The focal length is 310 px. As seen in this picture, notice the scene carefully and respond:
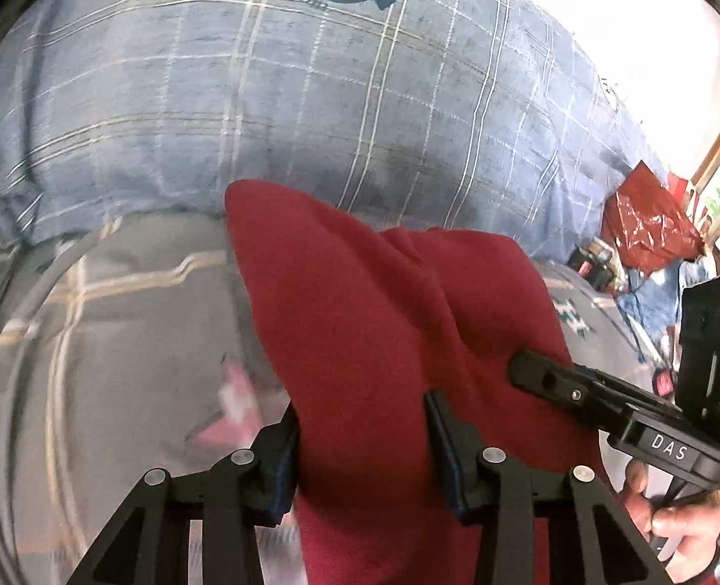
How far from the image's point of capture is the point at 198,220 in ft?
0.941

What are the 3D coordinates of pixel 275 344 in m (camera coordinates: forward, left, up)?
(0.104, 0.029, -0.018)

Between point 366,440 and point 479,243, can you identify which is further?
point 479,243

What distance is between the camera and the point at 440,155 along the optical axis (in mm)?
362

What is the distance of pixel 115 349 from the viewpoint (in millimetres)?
171

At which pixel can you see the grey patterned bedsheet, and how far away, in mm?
[128,356], 172 mm

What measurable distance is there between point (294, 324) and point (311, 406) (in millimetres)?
30

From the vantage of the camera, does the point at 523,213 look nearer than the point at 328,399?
No

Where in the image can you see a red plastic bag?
(651,231)

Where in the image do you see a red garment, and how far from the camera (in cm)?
(380,326), 11.5 cm

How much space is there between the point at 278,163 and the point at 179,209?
0.117 meters

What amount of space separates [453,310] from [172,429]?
181mm

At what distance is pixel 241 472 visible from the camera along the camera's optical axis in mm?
65

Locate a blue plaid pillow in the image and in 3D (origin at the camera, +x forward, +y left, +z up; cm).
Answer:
[314,115], at (29.0, 4.8, 18.8)

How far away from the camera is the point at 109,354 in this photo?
16.6 centimetres

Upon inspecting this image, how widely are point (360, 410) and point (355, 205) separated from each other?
1.036ft

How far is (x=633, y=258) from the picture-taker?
1.692 ft

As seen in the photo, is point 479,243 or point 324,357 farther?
point 479,243

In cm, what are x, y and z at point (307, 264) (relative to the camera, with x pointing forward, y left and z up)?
(12.3, 2.1, 1.1)

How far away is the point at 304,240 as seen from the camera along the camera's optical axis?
0.431 ft

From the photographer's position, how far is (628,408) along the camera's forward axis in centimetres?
8.2
